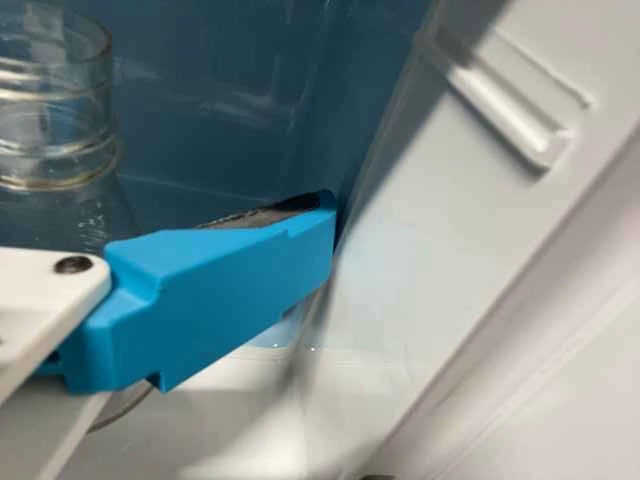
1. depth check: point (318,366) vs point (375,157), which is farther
point (318,366)
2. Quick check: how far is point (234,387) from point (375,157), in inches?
4.7
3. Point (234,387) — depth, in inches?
7.7
